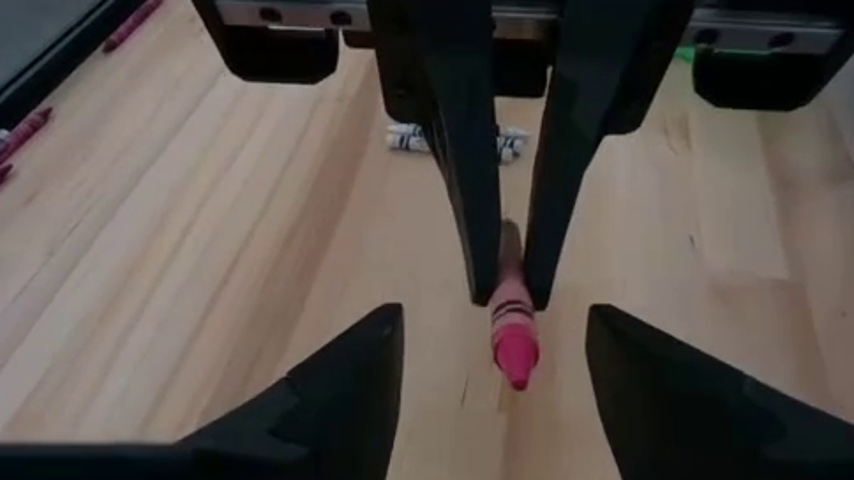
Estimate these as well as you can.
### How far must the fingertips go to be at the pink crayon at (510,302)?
About 6 mm

